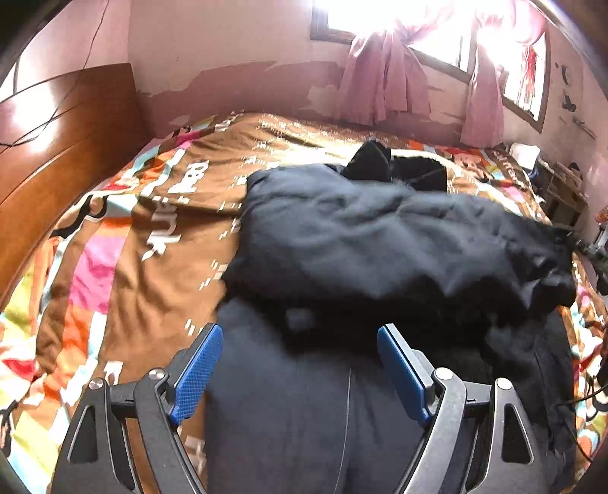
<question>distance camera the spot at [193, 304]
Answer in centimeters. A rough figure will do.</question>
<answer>23 centimeters</answer>
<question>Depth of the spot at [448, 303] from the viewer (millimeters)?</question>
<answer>156 millimeters</answer>
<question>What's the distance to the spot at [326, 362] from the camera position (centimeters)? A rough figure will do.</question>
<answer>16 centimeters</answer>
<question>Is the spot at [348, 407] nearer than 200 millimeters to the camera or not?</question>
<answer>Yes</answer>
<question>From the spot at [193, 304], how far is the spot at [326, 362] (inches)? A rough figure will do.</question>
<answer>6 inches</answer>
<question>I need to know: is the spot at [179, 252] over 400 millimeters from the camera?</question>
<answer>No</answer>
